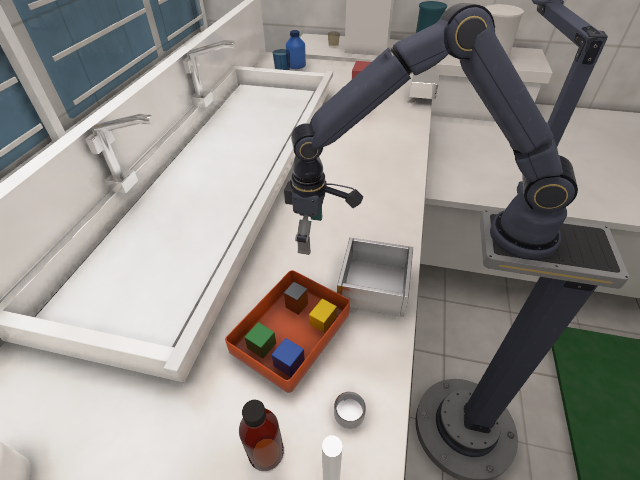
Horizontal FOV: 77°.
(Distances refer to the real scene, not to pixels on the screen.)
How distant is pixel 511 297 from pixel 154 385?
1.727 meters

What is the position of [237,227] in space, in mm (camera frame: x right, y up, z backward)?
(-215, 33, -1041)

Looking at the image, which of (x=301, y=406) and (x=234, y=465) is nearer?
(x=234, y=465)

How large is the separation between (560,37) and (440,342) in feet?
5.074

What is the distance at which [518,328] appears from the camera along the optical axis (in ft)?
3.361

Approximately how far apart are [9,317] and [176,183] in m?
0.543

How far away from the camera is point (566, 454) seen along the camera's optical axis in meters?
1.447

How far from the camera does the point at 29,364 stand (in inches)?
31.36

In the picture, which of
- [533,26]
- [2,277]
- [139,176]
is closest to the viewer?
[2,277]

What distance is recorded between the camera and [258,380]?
0.767 metres

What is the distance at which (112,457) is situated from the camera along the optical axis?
0.673 metres

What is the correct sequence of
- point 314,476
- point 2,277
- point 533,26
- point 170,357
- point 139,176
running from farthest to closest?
point 533,26, point 139,176, point 2,277, point 170,357, point 314,476

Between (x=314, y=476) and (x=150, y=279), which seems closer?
(x=314, y=476)

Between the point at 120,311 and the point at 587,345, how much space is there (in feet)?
6.022

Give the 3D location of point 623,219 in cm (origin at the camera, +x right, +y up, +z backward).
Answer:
(109.4, 7.4, -144.0)

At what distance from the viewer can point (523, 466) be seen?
1421mm

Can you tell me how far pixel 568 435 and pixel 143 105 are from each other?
1853 millimetres

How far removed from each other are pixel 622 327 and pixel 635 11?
141.1 centimetres

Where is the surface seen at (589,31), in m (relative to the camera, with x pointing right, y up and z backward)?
(0.510, 0.394, -0.755)

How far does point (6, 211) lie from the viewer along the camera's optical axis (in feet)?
2.599

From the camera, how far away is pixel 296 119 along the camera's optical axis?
1.452 metres

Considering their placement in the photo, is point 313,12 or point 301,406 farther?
point 313,12

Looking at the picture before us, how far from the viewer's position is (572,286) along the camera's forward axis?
83.9 centimetres
